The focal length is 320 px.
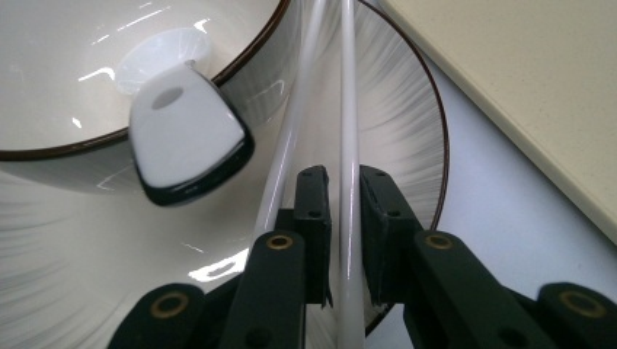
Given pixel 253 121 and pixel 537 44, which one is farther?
pixel 537 44

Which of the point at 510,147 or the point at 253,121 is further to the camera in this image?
the point at 510,147

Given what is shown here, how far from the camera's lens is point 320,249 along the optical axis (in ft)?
0.248

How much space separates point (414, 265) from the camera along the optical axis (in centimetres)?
6.7

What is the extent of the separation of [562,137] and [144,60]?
7.18 inches

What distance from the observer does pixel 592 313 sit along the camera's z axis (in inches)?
2.01

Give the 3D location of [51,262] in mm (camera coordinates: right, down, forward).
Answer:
(-98, 33, 119)

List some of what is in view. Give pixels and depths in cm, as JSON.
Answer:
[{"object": "white spoon", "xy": [185, 143], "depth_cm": 4.7}]

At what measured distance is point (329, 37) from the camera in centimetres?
14.9

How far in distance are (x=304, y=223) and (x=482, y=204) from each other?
0.089 meters

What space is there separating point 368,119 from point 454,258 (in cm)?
8.4

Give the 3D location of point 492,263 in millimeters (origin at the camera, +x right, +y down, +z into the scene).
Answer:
(69, 34, 118)

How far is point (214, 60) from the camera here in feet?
0.462

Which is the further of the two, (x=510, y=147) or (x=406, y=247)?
(x=510, y=147)

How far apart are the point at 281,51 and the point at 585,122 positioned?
0.138 metres

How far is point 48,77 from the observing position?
116mm

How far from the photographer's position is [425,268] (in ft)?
0.202

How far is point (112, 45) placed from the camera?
0.430ft
